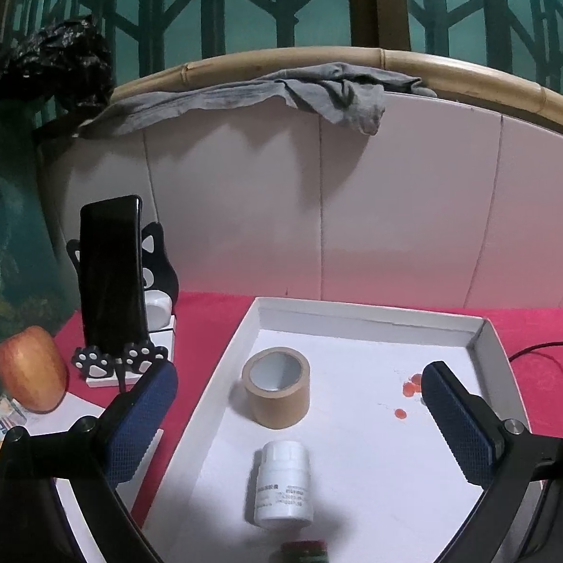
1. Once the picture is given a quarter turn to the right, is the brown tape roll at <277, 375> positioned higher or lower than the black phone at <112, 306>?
lower
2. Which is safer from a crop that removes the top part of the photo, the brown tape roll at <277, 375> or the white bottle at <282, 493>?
the white bottle
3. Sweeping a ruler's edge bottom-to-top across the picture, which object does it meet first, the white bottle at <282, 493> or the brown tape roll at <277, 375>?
the white bottle
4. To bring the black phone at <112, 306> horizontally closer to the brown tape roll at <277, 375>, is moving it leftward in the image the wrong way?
yes
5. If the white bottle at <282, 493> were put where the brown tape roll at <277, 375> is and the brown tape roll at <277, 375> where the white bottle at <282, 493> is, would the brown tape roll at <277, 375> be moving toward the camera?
yes
